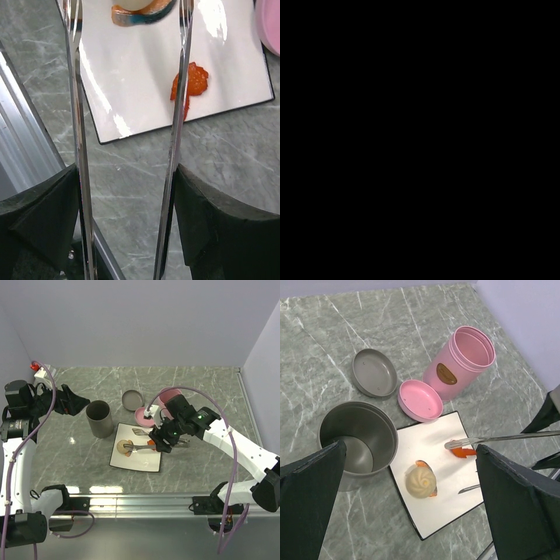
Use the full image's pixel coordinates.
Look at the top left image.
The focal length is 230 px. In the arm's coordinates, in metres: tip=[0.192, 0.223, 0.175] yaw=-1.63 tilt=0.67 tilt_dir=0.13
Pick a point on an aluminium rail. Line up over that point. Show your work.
Aluminium rail: pixel (3, 116)
Going straight down, the gripper lands at: (149, 128)
Gap right in the picture ~ -0.218 m
Gap up in the picture ~ 0.010 m
Picture right, in the arm's axes = (cos(yaw), sin(yaw)) = (cos(-1.63), sin(-1.63)) = (-0.059, -0.998)
Picture up, in the arm's axes = (-sin(yaw), cos(yaw)) = (0.998, -0.059)
Move = gap right * picture right + gap up * picture up = -0.218 * (-0.059, -0.998) + 0.010 * (0.998, -0.059) = (0.023, 0.217) m
New position = tip + move = (0.192, 0.223) + (0.023, 0.217) = (0.215, 0.440) m
Distance to move = sqrt(0.023**2 + 0.217**2) = 0.218 m
Already lined up (within 0.02 m)? 0.218 >= 0.02, so no
